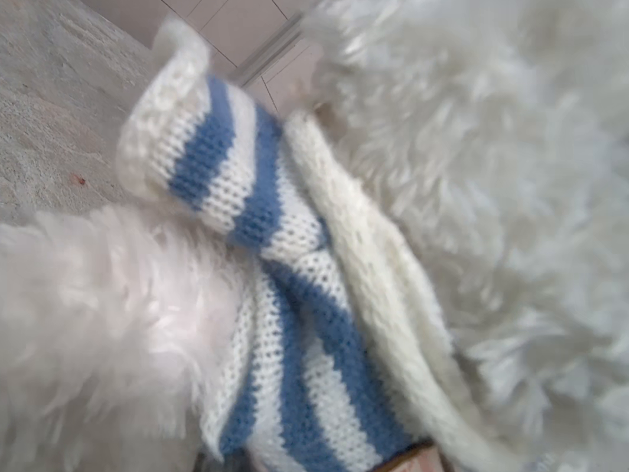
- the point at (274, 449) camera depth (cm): 9
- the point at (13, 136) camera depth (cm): 28
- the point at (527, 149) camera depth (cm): 8
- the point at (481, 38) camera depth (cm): 8
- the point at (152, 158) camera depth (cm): 7
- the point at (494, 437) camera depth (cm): 9
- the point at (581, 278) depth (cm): 8
